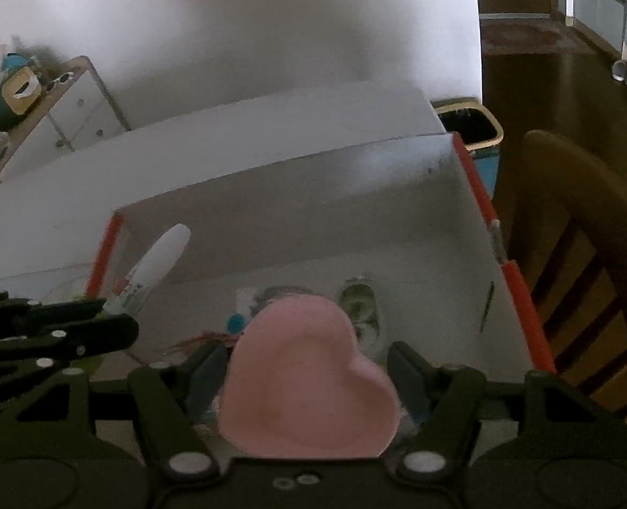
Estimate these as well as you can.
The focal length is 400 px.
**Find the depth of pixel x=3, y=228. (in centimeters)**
54.8 cm

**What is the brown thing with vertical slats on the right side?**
A chair

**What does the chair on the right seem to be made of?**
Wood

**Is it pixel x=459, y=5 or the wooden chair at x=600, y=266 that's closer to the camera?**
The wooden chair at x=600, y=266

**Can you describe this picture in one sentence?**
A black gripper holds a pink heart-shaped dish over an open white box with red edges and a few small items inside, with a chair and a bin in the background.

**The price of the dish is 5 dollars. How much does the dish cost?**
5 dollars

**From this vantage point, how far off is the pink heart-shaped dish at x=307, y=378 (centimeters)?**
11.6 cm

